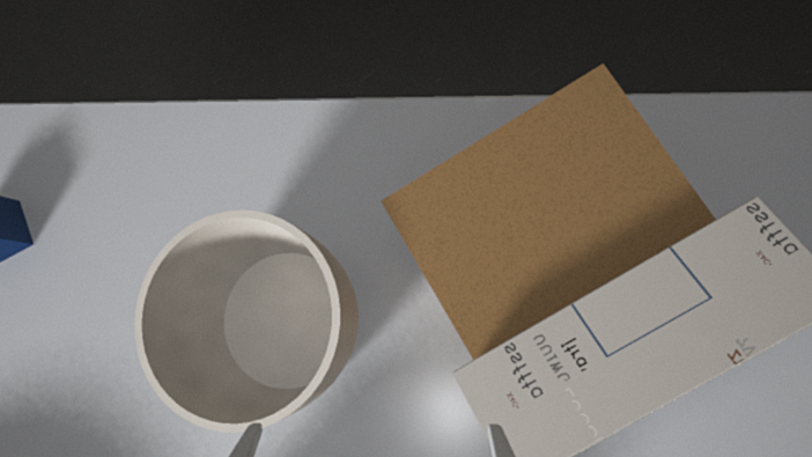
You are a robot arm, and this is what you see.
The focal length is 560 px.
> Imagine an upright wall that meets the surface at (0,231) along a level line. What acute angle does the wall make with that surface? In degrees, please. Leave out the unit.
0
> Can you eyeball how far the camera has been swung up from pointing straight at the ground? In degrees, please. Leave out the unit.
14
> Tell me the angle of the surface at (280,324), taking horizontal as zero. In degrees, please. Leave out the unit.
0
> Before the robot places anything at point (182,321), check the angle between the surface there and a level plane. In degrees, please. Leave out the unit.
83
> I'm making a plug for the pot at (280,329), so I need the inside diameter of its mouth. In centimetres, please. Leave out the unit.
9.5
